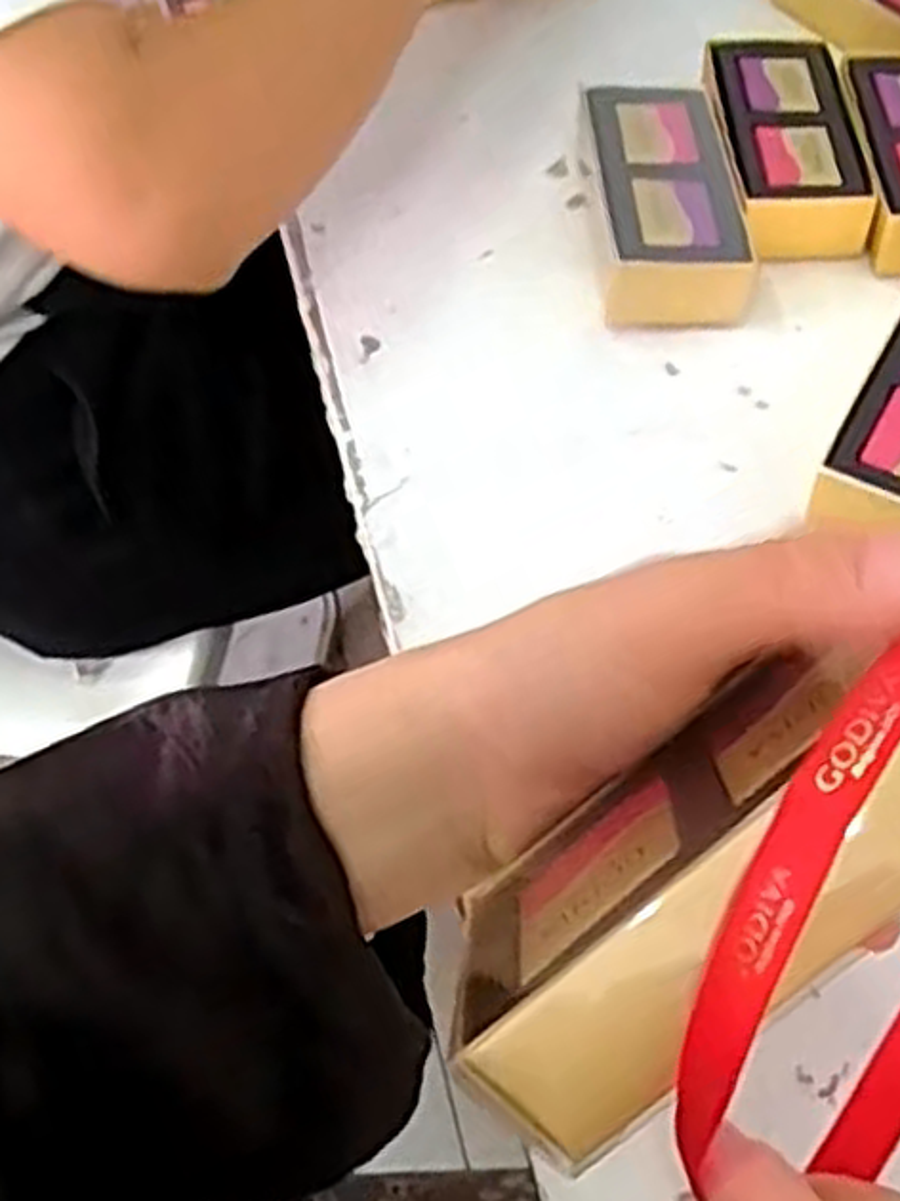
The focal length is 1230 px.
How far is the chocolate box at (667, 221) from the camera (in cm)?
50.0
